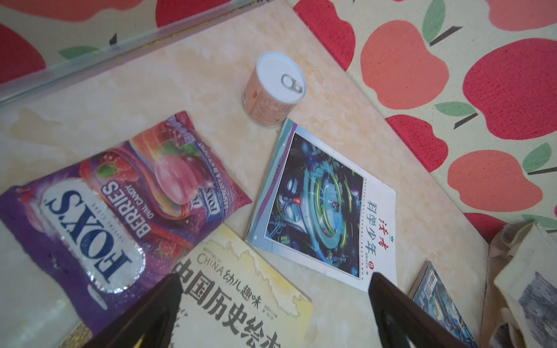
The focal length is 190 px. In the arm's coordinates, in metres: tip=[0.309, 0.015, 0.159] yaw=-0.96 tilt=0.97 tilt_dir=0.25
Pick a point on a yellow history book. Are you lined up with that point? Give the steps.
Yellow history book: at (241, 295)
Going straight down, the gripper lands at: (214, 270)
Error right in the image ≈ 0.031 m
Error up in the image ≈ -0.023 m
Image right, in the arm's axes = (cos(yaw), sin(yaw)) = (cos(-0.96), sin(-0.96)) = (0.574, -0.819)
Image up, in the arm's axes = (-sin(yaw), cos(yaw)) = (0.819, 0.574)
Move = error right × image right + error up × image up = 0.031 × (0.574, -0.819) + (-0.023) × (0.819, 0.574) = (-0.001, -0.039) m
Target = tip + move = (0.309, 0.015) + (-0.001, -0.039) = (0.308, -0.024) m
Distance to move = √((-0.001)² + (-0.039)²) = 0.039 m
Lined up (within 0.02 m)? 0.039 ≥ 0.02, so no
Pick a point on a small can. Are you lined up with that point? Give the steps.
Small can: at (274, 87)
Going straight down, the gripper lands at: (214, 270)
Error right in the image ≈ 0.038 m
Error up in the image ≈ 0.201 m
Image right, in the arm's axes = (cos(yaw), sin(yaw)) = (cos(-0.96), sin(-0.96)) = (0.574, -0.819)
Image up, in the arm's axes = (-sin(yaw), cos(yaw)) = (0.819, 0.574)
Move = error right × image right + error up × image up = 0.038 × (0.574, -0.819) + 0.201 × (0.819, 0.574) = (0.186, 0.084) m
Target = tip + move = (0.309, 0.015) + (0.186, 0.084) = (0.495, 0.099) m
Distance to move = √(0.186² + 0.084²) = 0.204 m
Lined up (within 0.02 m)? 0.204 ≥ 0.02, so no
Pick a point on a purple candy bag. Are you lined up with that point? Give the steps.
Purple candy bag: at (114, 205)
Going straight down, the gripper lands at: (214, 270)
Error right in the image ≈ -0.097 m
Error up in the image ≈ 0.050 m
Image right, in the arm's axes = (cos(yaw), sin(yaw)) = (cos(-0.96), sin(-0.96)) = (0.574, -0.819)
Image up, in the arm's axes = (-sin(yaw), cos(yaw)) = (0.819, 0.574)
Move = error right × image right + error up × image up = -0.097 × (0.574, -0.819) + 0.050 × (0.819, 0.574) = (-0.015, 0.108) m
Target = tip + move = (0.309, 0.015) + (-0.015, 0.108) = (0.294, 0.123) m
Distance to move = √((-0.015)² + 0.108²) = 0.109 m
Lined up (within 0.02 m)? 0.109 ≥ 0.02, so no
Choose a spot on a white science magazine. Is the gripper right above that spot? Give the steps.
White science magazine: at (319, 205)
Going straight down, the gripper lands at: (214, 270)
Error right in the image ≈ 0.144 m
Error up in the image ≈ 0.081 m
Image right, in the arm's axes = (cos(yaw), sin(yaw)) = (cos(-0.96), sin(-0.96)) = (0.574, -0.819)
Image up, in the arm's axes = (-sin(yaw), cos(yaw)) = (0.819, 0.574)
Move = error right × image right + error up × image up = 0.144 × (0.574, -0.819) + 0.081 × (0.819, 0.574) = (0.149, -0.071) m
Target = tip + move = (0.309, 0.015) + (0.149, -0.071) = (0.458, -0.056) m
Distance to move = √(0.149² + (-0.071)²) = 0.165 m
Lined up (within 0.02 m)? 0.165 ≥ 0.02, so no
